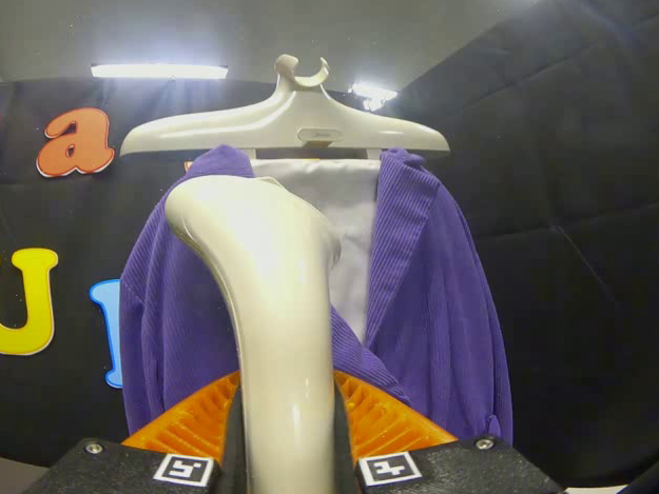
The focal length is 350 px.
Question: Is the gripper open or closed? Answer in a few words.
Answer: Closed around a cream-coloured object.

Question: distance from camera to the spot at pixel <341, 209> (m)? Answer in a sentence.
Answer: The estimated depth of the spot at pixel <341, 209> from the camera is 0.336 meters.

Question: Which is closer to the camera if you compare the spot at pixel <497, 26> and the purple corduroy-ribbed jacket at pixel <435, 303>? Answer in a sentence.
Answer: Comparing how far the spot at pixel <497, 26> and the purple corduroy-ribbed jacket at pixel <435, 303> are from the camera, the nearer is the purple corduroy-ribbed jacket at pixel <435, 303>.

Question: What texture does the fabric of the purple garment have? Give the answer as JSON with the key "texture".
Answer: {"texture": "ribbed"}

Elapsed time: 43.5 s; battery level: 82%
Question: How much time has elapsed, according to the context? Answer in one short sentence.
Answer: The elapsed time is 43.5 s.

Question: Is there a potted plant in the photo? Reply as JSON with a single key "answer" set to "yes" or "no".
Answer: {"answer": "no"}

